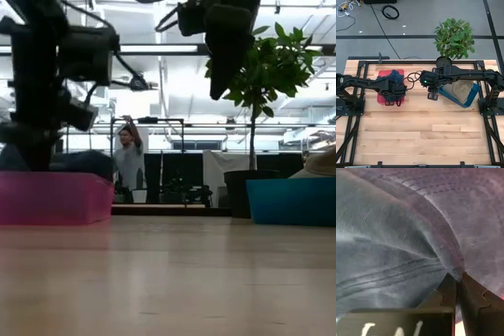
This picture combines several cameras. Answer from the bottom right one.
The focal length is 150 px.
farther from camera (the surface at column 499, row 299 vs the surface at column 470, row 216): the surface at column 470, row 216
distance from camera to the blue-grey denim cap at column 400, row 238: 4.1 inches
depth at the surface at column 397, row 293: 4.5 inches
